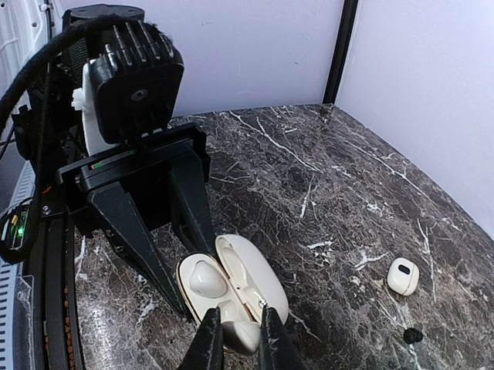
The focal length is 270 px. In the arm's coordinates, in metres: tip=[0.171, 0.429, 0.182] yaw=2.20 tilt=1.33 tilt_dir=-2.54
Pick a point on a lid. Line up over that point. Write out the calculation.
Lid: pixel (258, 287)
Going straight down, the gripper lands: below the image
Gap right in the image ≈ 0.007 m
Gap up in the image ≈ 0.017 m
Image right, in the arm's axes = (cos(yaw), sin(yaw)) = (cos(2.20), sin(2.20)) = (-0.589, 0.808)
Image up, in the arm's axes = (-sin(yaw), cos(yaw)) = (-0.808, -0.589)
Move = gap right × image right + gap up × image up = 0.007 × (-0.589, 0.808) + 0.017 × (-0.808, -0.589) = (-0.018, -0.004) m
Target = tip + move = (0.171, 0.429) + (-0.018, -0.004) = (0.153, 0.425) m
Distance to move = √((-0.018)² + (-0.004)²) = 0.018 m
Lined up to begin with (within 0.02 m)? 0.018 < 0.02, so yes
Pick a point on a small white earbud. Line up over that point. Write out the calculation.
Small white earbud: pixel (206, 283)
Going straight down, the gripper lands: below the image
Gap right in the image ≈ -0.015 m
Gap up in the image ≈ 0.021 m
Image right, in the arm's axes = (cos(yaw), sin(yaw)) = (cos(2.20), sin(2.20)) = (-0.589, 0.808)
Image up, in the arm's axes = (-sin(yaw), cos(yaw)) = (-0.808, -0.589)
Move = gap right × image right + gap up × image up = -0.015 × (-0.589, 0.808) + 0.021 × (-0.808, -0.589) = (-0.008, -0.024) m
Target = tip + move = (0.171, 0.429) + (-0.008, -0.024) = (0.163, 0.405) m
Distance to move = √((-0.008)² + (-0.024)²) = 0.025 m
Lined up to begin with (within 0.02 m)? 0.025 ≥ 0.02, so no
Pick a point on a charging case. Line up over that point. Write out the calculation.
Charging case: pixel (242, 283)
Going straight down, the gripper lands: below the image
Gap right in the image ≈ 0.002 m
Gap up in the image ≈ 0.021 m
Image right, in the arm's axes = (cos(yaw), sin(yaw)) = (cos(2.20), sin(2.20)) = (-0.589, 0.808)
Image up, in the arm's axes = (-sin(yaw), cos(yaw)) = (-0.808, -0.589)
Move = gap right × image right + gap up × image up = 0.002 × (-0.589, 0.808) + 0.021 × (-0.808, -0.589) = (-0.018, -0.011) m
Target = tip + move = (0.171, 0.429) + (-0.018, -0.011) = (0.153, 0.418) m
Distance to move = √((-0.018)² + (-0.011)²) = 0.021 m
Lined up to begin with (within 0.02 m)? 0.021 ≥ 0.02, so no
